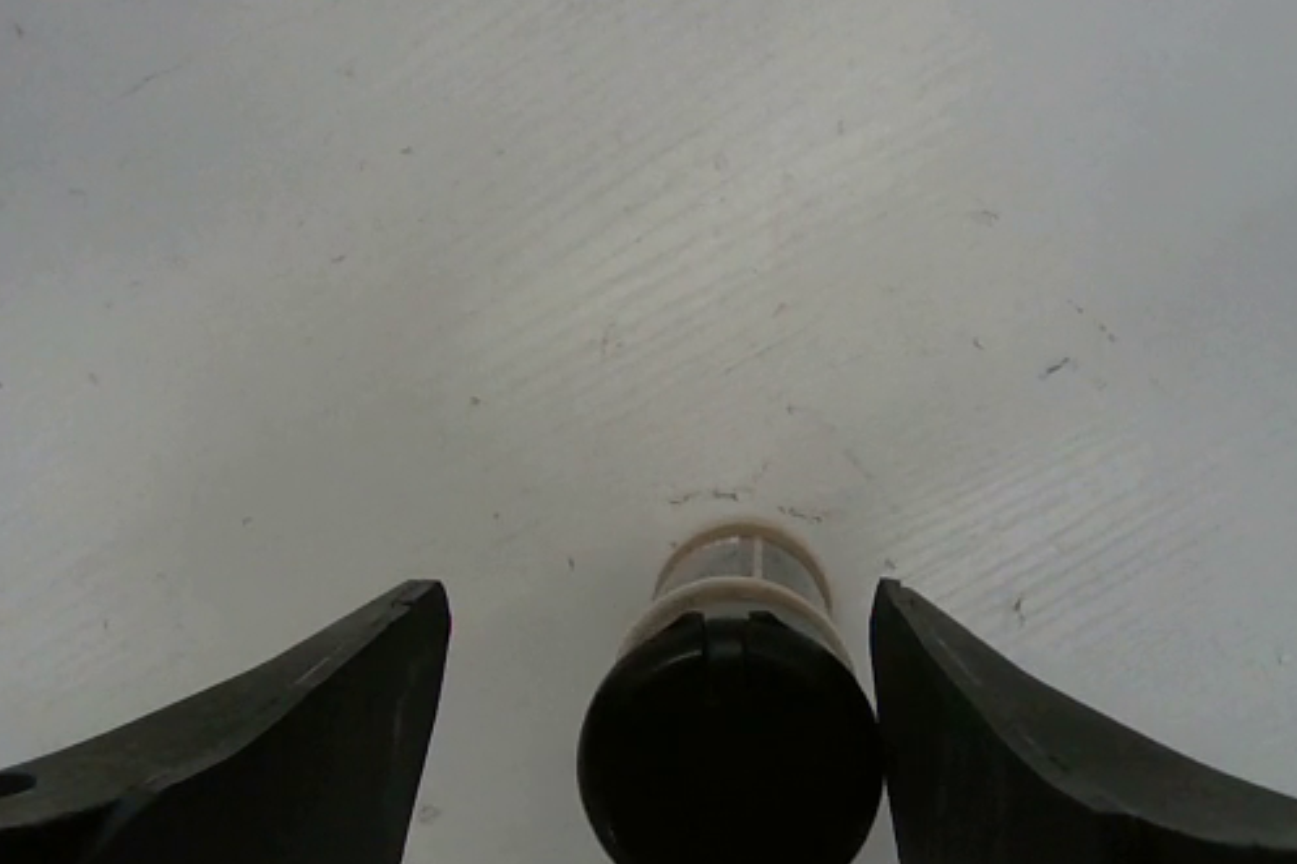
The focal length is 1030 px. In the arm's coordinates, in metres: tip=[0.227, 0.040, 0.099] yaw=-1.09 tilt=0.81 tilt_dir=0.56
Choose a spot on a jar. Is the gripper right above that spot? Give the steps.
Jar: pixel (729, 721)
Spot straight below the gripper: (656, 612)
Gap right in the image ≈ 0.011 m
Gap up in the image ≈ -0.010 m
Image right, in the arm's axes = (cos(yaw), sin(yaw)) = (cos(-1.09), sin(-1.09)) = (0.462, -0.887)
Image up, in the arm's axes = (-sin(yaw), cos(yaw)) = (0.887, 0.462)
Move = gap right × image right + gap up × image up = 0.011 × (0.462, -0.887) + (-0.010) × (0.887, 0.462) = (-0.004, -0.014) m
New position = tip + move = (0.227, 0.040) + (-0.004, -0.014) = (0.223, 0.026) m
Length of the move = √((-0.004)² + (-0.014)²) = 0.015 m
Lined up (within 0.02 m)? 0.015 < 0.02, so yes
